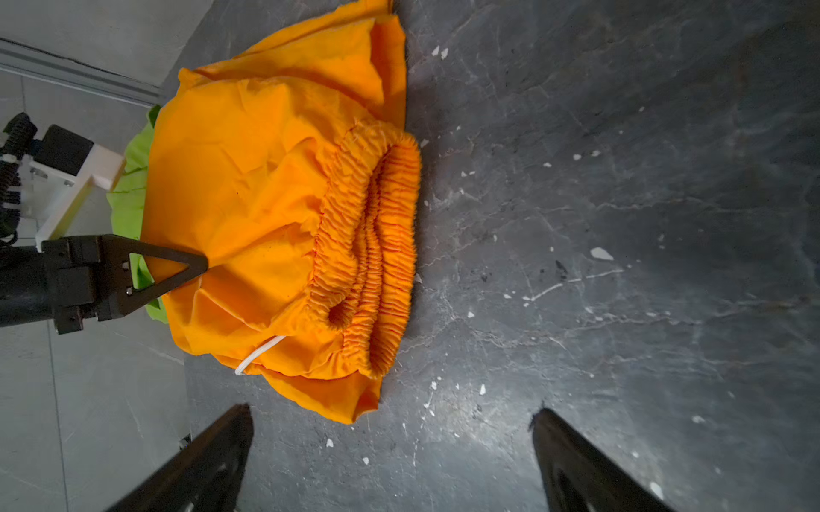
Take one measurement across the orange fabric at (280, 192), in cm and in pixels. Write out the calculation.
Actual size ≈ 28.9 cm
Opposite edges: (270, 384), (290, 27)
Size in the image = √((290 − 270)² + (384 − 27)²) = 358 px
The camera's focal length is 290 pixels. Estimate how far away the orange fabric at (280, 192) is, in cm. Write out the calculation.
Depth = focal length × actual size ÷ size in the image = 290 × 28.9 ÷ 358 = 23.4 cm
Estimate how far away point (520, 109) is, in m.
0.159
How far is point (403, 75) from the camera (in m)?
0.203
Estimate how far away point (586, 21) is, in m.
0.138
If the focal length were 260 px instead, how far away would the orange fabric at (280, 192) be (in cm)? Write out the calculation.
Depth = focal length × actual size ÷ size in the image = 260 × 28.9 ÷ 358 = 21.0 cm
